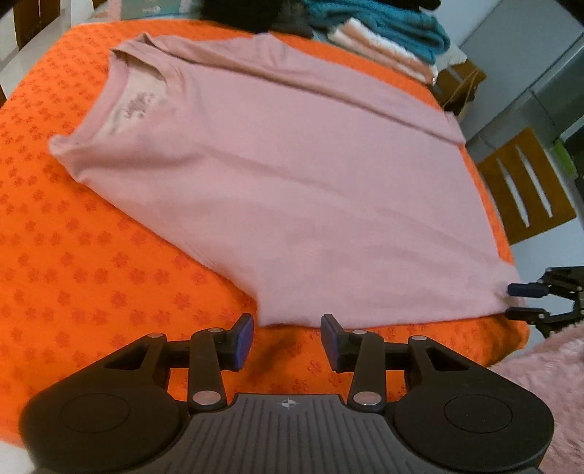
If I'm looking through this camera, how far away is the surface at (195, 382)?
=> 6.7 centimeters
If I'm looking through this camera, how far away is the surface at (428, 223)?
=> 28.7 centimeters
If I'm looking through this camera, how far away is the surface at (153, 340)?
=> 8.9 centimeters
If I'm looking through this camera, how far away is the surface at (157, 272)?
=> 17.4 centimeters
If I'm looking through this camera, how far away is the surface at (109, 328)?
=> 14.8 centimeters
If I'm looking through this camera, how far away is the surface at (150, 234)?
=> 18.1 centimeters
